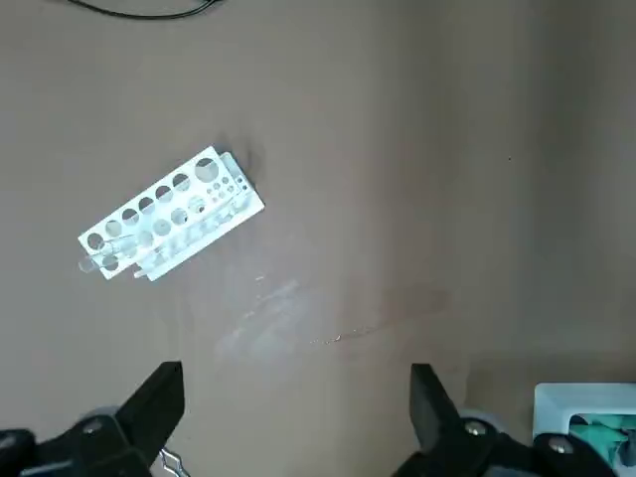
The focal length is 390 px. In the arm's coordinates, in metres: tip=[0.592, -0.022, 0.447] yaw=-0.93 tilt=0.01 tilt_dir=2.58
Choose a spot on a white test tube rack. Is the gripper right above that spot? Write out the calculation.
White test tube rack: pixel (170, 214)
Spot straight below the gripper: (321, 239)
Gap right in the picture ≈ -0.195 m
Gap up in the picture ≈ 0.044 m
Picture right, in the arm's axes = (cos(yaw), sin(yaw)) = (cos(-0.93), sin(-0.93)) = (0.598, -0.802)
Picture up, in the arm's axes = (-sin(yaw), cos(yaw)) = (0.802, 0.598)
Move = gap right × picture right + gap up × picture up = -0.195 × (0.598, -0.802) + 0.044 × (0.802, 0.598) = (-0.081, 0.183) m
Goal = tip + move = (0.592, -0.022) + (-0.081, 0.183) = (0.511, 0.161) m
Distance to move = √((-0.081)² + 0.183²) = 0.200 m
Lined up (within 0.02 m)? 0.200 ≥ 0.02, so no
